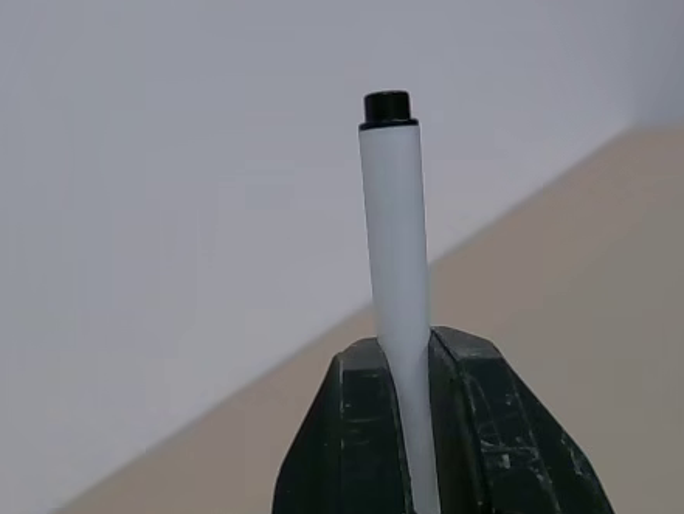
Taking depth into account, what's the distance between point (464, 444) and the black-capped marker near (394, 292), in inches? Approx. 1.2 inches
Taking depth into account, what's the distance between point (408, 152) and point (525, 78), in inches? Approx. 26.9 inches
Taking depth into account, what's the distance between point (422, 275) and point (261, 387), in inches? Approx. 19.4 inches
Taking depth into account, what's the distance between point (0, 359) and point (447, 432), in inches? Approx. 19.6 inches
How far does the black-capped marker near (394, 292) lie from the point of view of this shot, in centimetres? Approx. 9.3 centimetres
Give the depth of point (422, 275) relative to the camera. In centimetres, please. Approx. 9.4 centimetres
